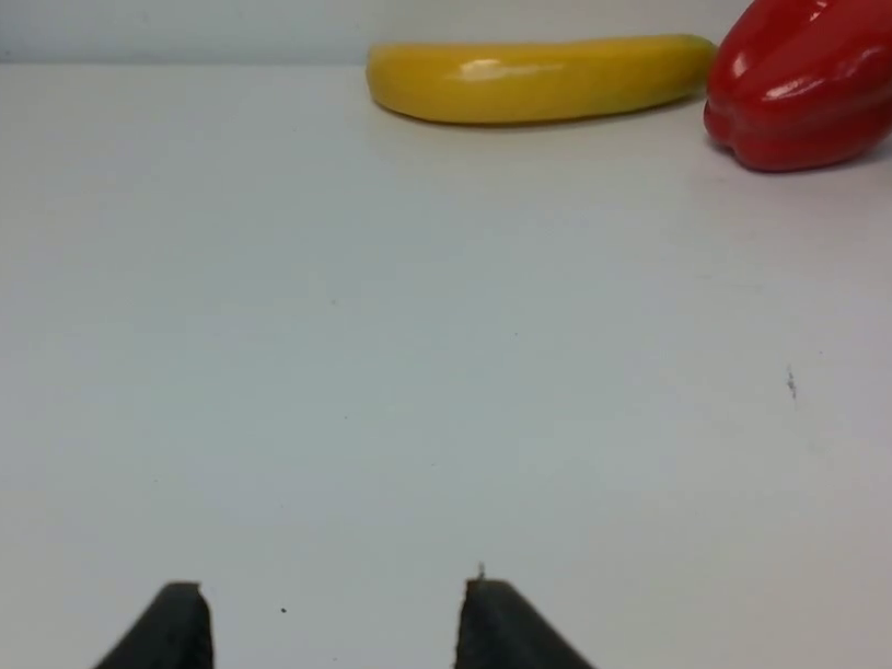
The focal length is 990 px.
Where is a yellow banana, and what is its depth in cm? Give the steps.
Location: (539, 76)
Opposite edges: (540, 43), (543, 124)
Size in the image = √((543 − 540)² + (124 − 43)²) = 81 px
Physical size ≈ 3.7 cm
Depth = focal length × physical size / size in the image = 990 × 3.7 / 81 = 45.2 cm
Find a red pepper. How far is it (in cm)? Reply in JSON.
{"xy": [812, 81], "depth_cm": 40.3}
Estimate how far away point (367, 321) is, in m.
0.375
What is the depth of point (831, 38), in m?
0.403
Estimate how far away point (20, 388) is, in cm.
35.5
